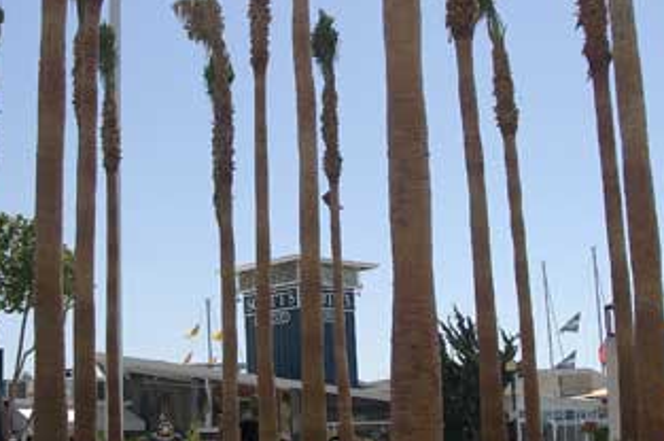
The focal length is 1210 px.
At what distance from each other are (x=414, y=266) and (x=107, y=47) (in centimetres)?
2456

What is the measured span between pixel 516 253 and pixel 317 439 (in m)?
11.5

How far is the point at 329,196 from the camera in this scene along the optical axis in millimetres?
33658

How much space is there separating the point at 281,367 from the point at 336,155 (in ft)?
94.0

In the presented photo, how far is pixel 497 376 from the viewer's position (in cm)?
2516

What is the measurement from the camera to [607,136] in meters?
26.1

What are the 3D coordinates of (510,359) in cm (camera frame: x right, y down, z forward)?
(535, 415, 3718)

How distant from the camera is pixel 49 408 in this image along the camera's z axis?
15898 millimetres

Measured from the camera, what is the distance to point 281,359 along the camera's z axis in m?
61.2

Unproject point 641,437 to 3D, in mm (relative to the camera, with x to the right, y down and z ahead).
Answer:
(4028, 2810, 16231)

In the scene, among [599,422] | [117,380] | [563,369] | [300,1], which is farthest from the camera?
[563,369]

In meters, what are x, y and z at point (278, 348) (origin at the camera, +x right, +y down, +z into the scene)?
(-2.70, 6.42, 61.73)

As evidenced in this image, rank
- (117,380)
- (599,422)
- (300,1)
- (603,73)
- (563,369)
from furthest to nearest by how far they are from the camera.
(563,369)
(599,422)
(117,380)
(603,73)
(300,1)

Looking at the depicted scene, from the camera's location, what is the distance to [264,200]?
2708 centimetres

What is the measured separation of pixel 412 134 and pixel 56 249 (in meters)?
5.72

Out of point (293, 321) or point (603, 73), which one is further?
point (293, 321)

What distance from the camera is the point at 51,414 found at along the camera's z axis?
1588cm

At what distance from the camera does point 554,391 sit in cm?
7162

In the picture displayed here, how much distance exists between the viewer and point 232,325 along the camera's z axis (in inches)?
1174

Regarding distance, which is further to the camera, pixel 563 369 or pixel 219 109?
pixel 563 369

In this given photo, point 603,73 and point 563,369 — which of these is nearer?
point 603,73

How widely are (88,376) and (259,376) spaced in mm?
6403

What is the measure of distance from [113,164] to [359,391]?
97.7 ft
